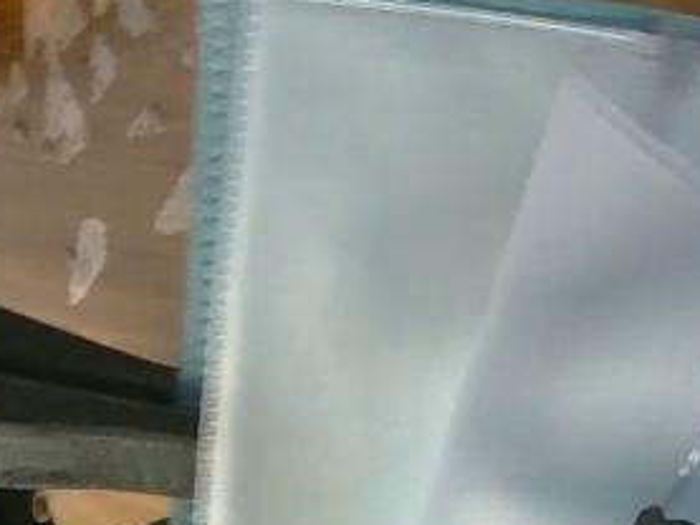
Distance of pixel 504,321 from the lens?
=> about 11.4 centimetres
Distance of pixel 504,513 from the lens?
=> about 11.6 centimetres
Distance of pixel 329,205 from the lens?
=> about 12.0 centimetres
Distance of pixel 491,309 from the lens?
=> about 11.7 centimetres
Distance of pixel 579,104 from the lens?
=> about 10.6 centimetres
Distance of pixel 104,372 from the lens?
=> about 15.4 centimetres
